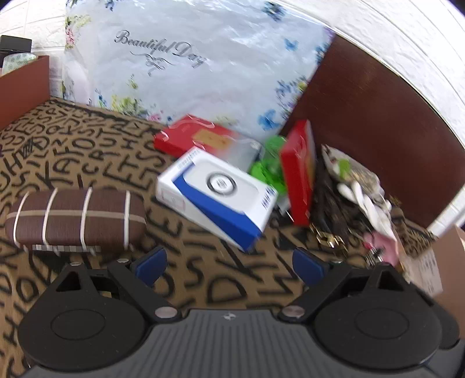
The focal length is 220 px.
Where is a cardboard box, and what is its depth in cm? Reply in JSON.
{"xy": [233, 205], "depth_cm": 21.5}
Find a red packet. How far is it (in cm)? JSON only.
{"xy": [189, 131], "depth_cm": 30.4}
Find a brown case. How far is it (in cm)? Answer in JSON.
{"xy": [44, 221], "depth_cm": 13.6}
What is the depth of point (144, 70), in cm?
29.8
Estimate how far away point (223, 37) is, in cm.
24.8
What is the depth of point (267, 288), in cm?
20.1
